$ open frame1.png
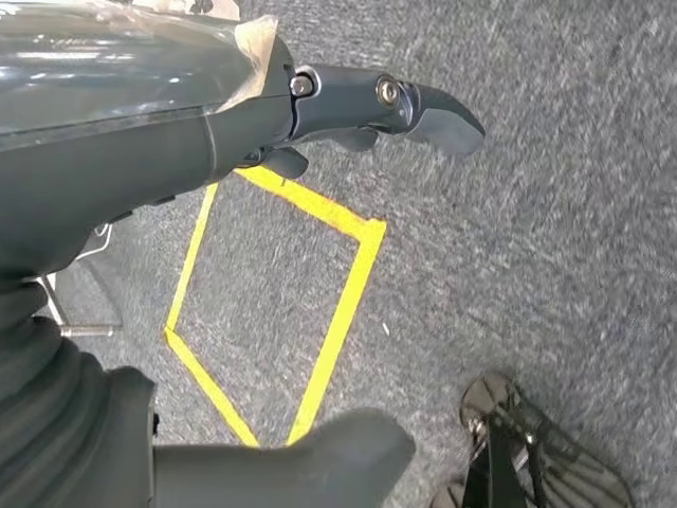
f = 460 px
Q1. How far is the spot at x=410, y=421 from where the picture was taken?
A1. 66.4 cm

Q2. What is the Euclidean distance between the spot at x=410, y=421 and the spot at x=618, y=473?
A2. 27.2 cm

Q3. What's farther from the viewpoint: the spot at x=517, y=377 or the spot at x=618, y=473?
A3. The spot at x=517, y=377

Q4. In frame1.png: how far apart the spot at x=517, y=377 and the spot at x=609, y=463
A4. 13.3 cm

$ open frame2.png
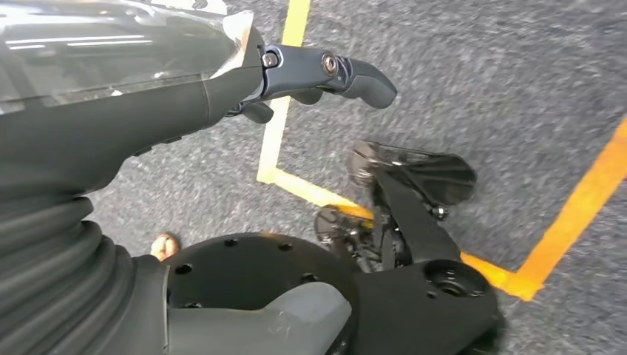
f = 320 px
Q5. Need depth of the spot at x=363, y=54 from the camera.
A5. 58.8 cm

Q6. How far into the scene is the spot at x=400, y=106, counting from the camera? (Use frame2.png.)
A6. 59.4 cm

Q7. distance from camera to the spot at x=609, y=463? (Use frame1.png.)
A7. 49.0 cm

